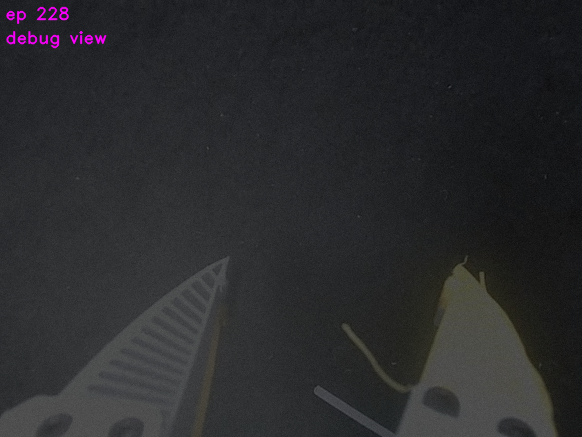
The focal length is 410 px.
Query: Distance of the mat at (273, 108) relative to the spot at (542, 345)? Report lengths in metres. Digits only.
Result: 0.136
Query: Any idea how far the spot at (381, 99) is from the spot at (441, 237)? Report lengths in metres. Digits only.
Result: 0.056
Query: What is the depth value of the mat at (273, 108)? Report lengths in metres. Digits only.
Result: 0.152
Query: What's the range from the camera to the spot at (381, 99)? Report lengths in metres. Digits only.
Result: 0.154
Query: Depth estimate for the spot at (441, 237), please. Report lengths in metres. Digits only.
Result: 0.156
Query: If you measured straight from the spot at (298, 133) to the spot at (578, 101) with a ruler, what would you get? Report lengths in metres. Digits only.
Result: 0.109
